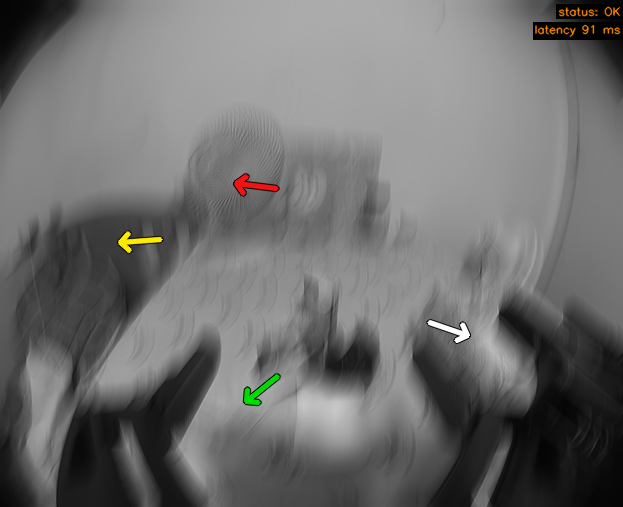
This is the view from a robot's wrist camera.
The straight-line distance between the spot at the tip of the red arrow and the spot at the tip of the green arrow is 37.8 centimeters.
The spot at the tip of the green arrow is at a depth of 23.0 centimeters.
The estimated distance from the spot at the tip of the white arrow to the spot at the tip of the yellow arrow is 106.0 centimeters.
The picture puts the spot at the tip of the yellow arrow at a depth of 70.8 centimeters.
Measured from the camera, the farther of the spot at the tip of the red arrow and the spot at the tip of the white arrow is the spot at the tip of the red arrow.
